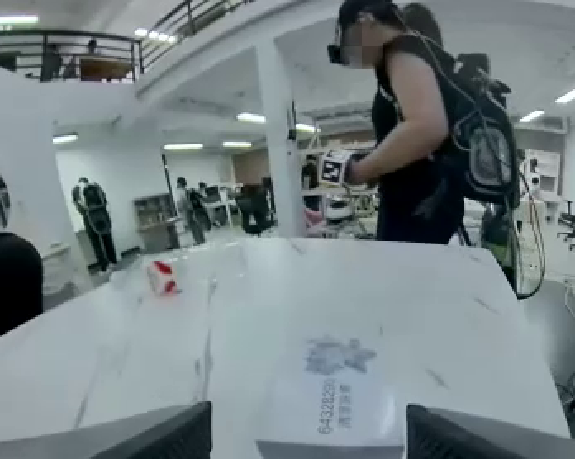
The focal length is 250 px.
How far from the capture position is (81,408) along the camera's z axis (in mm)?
142

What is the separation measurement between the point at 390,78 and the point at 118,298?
0.755m

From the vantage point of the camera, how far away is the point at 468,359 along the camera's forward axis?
154 mm

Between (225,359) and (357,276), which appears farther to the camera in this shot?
(357,276)

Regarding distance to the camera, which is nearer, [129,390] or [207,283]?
[129,390]

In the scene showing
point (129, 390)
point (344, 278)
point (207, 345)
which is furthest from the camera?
point (344, 278)

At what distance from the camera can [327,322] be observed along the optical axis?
0.790ft

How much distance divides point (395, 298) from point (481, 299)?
4.17 inches

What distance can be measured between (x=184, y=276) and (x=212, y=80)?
12.868ft

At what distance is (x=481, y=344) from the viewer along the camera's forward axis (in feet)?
0.550

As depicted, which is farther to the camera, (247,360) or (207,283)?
(207,283)

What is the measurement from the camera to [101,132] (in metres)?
4.101

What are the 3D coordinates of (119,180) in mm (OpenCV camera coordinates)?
(-3165, -1038, 4408)

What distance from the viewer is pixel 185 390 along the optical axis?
0.164 meters

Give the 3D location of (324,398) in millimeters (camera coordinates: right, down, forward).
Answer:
(19, 86, 108)

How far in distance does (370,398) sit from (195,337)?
20.0cm

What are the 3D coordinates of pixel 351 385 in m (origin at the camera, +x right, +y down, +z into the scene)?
(0.034, 0.083, 0.114)

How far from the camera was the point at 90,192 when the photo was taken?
345.9cm

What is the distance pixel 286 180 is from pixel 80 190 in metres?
3.231

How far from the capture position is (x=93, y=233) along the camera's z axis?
3.401 meters

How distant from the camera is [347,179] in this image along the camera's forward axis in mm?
637

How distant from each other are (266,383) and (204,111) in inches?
207.97

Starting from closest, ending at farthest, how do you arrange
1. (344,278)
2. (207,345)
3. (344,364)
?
(344,364), (207,345), (344,278)
